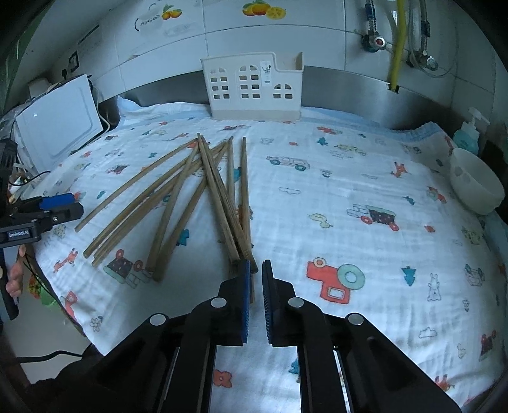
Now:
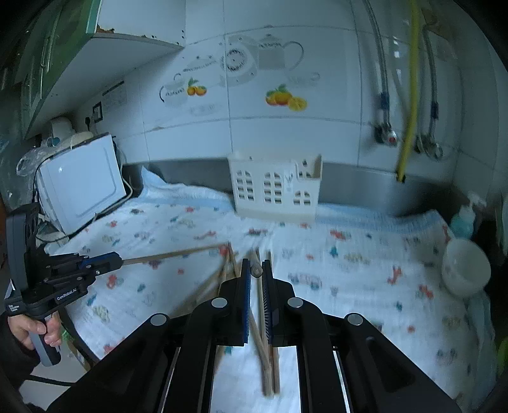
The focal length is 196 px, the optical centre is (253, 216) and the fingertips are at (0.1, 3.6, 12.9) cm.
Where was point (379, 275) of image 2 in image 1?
[380, 167]
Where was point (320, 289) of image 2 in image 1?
[307, 171]
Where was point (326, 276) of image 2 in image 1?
[315, 159]
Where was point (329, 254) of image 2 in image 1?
[317, 142]
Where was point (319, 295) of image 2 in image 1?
[307, 176]
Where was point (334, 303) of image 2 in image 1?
[326, 184]
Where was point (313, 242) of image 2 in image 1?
[297, 133]
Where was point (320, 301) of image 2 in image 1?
[309, 181]
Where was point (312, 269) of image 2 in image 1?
[297, 153]
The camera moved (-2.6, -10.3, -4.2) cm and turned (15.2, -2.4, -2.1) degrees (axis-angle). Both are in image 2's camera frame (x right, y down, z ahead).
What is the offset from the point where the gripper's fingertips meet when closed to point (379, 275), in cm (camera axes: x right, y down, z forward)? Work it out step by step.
Same point in image 1: (380, 167)
Lens distortion: too large to triangulate
Depth ≈ 27.2 cm
Right of the camera ≈ 21.5 cm
Down from the camera ≈ 10.2 cm
From the fingertips = (right, down, depth) - fingertips = (21.5, 10.2, 27.2) - (0.1, 3.6, 12.9) = (21.4, 6.6, 14.3) cm
Between the fingers? no
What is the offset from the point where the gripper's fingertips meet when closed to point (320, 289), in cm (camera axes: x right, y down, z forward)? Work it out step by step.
Same point in image 1: (307, 171)
Lens distortion: too large to triangulate
Depth ≈ 26.9 cm
Right of the camera ≈ 10.1 cm
Down from the camera ≈ 11.1 cm
From the fingertips = (right, down, depth) - fingertips = (10.1, 11.1, 26.9) - (0.1, 3.6, 12.9) = (10.0, 7.5, 14.0) cm
Between the fingers? no
